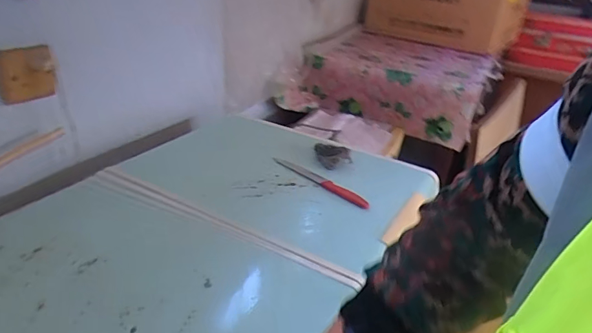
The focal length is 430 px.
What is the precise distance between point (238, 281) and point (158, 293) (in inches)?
3.97

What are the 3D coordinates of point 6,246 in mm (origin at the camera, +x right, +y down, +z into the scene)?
(-396, 109, 591)

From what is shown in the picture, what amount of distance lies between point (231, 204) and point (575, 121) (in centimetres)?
57.4

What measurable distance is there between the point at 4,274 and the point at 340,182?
540 mm

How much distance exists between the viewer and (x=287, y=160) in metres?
0.898

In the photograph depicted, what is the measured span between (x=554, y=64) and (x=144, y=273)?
2529mm

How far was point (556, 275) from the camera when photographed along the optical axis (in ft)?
0.597

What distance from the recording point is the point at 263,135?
3.178 feet

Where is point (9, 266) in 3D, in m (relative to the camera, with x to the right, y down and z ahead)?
(-0.372, 0.131, 0.562)

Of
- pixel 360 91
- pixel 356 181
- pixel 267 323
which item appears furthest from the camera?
pixel 360 91

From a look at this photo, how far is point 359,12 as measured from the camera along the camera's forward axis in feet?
6.987

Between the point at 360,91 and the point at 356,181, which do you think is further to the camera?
the point at 360,91

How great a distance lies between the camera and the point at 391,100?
1517 millimetres

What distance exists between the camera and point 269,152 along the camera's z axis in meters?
0.914

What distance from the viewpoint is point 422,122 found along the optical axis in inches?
59.67

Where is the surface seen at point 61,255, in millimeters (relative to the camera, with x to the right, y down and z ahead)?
(-318, 121, 586)

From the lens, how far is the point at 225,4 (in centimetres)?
99.2

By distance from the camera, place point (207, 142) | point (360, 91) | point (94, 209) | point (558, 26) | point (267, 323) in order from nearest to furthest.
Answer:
point (267, 323)
point (94, 209)
point (207, 142)
point (360, 91)
point (558, 26)

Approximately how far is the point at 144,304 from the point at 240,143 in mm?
459

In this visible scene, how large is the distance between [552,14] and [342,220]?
238.2 cm

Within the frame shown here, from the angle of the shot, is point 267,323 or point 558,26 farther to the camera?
point 558,26

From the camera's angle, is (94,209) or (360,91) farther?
(360,91)

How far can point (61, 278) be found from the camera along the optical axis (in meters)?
0.556
